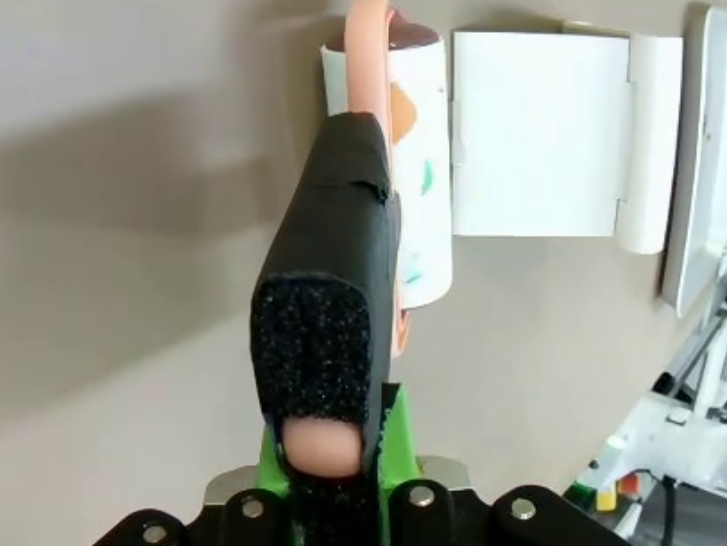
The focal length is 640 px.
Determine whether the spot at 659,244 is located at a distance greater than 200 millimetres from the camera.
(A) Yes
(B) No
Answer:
(A)
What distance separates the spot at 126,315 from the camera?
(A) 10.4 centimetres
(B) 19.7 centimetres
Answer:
(B)
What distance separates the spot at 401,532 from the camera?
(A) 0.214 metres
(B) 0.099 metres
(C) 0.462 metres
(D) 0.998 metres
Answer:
(B)
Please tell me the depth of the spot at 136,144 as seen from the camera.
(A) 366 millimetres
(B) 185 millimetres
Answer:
(B)
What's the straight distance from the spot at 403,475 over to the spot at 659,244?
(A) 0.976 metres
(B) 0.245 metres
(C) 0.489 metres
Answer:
(B)
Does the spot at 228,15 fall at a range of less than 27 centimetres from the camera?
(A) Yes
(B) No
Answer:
(A)
